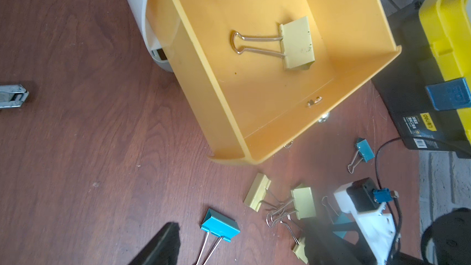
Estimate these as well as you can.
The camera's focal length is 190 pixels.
The gap between the jaw tips and the blue clip seen at [217, 225] is about 18 centimeters.
